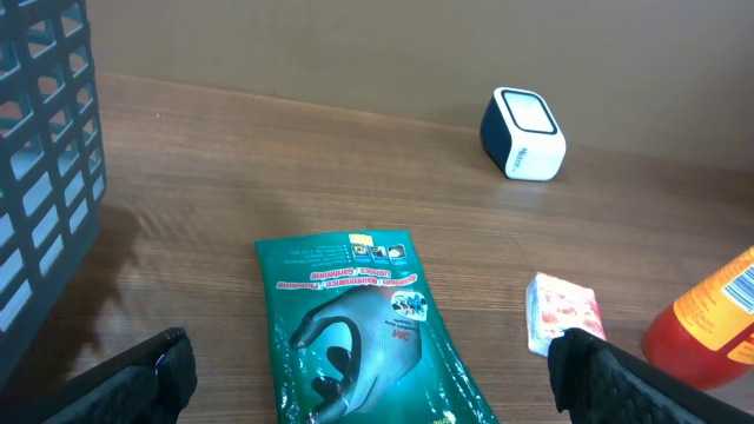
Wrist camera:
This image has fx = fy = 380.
- the green glove package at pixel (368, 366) offset left or right of the fingertips: Left 0.7 cm
- TCP approach offset of the grey plastic basket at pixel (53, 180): 12.8 cm
- the printed label at pixel (713, 310) side relative to gripper (left/right): Right
- the green glove package offset above or below gripper aim (wrist camera): Down 12.4 cm
- TCP to the green glove package along tool axis: 10.5 cm
